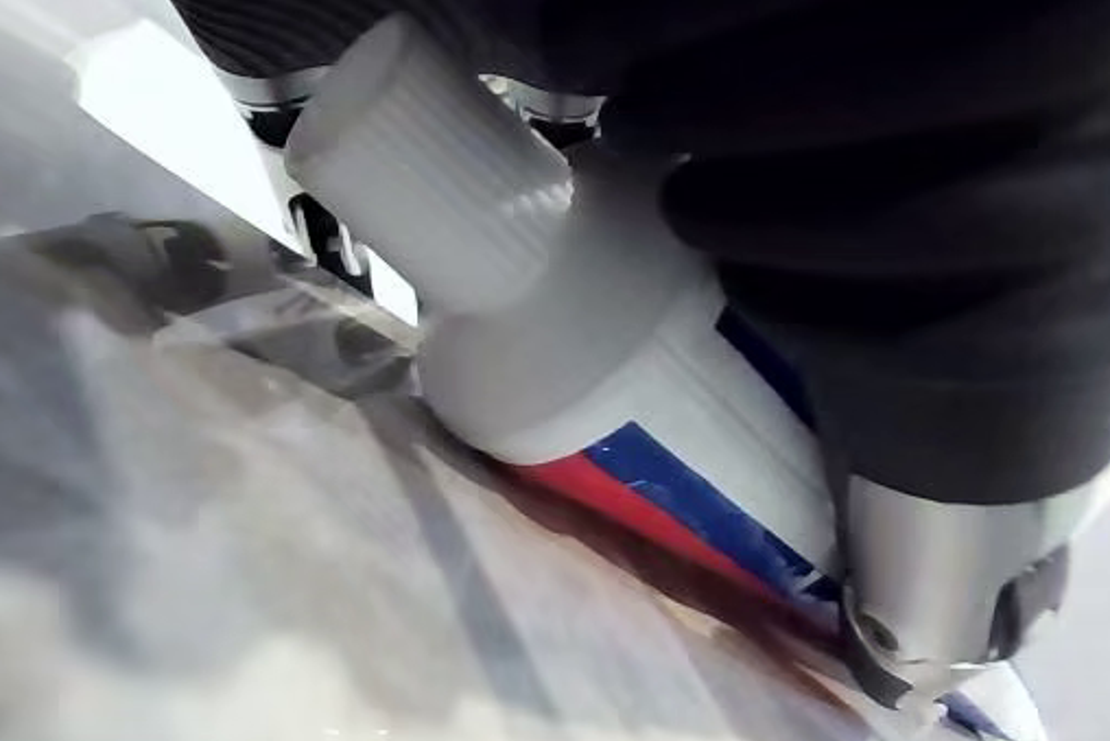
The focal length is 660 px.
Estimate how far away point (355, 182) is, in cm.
7.6
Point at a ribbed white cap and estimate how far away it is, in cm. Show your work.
Position in the image: (403, 143)
Edge pixels: (326, 76), (540, 273)
Span in pixels = √((540 - 326)² + (273 - 76)²) = 291 px
Physical span ≈ 3.3 cm
Depth = focal length · physical span / span in pixels = 660 · 3.3 / 291 = 7.5 cm
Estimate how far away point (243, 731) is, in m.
0.053
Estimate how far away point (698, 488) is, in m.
0.092
